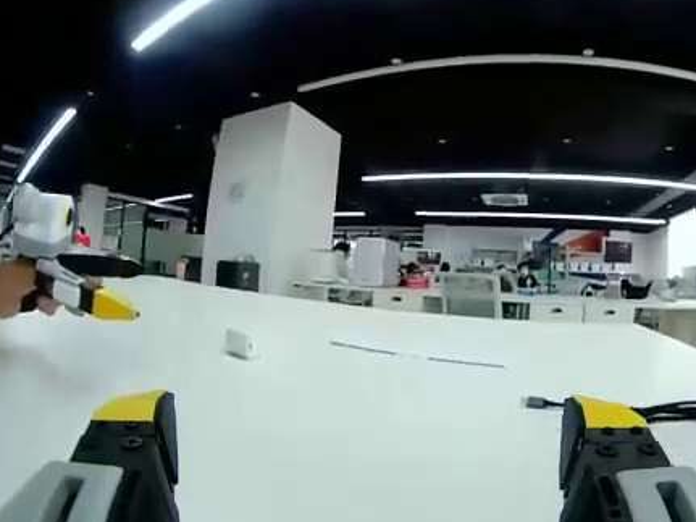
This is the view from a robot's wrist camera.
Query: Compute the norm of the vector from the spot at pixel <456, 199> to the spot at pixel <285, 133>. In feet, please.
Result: 9.6 feet
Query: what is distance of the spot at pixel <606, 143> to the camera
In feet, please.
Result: 10.6 feet
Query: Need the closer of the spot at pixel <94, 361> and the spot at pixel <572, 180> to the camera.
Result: the spot at pixel <94, 361>
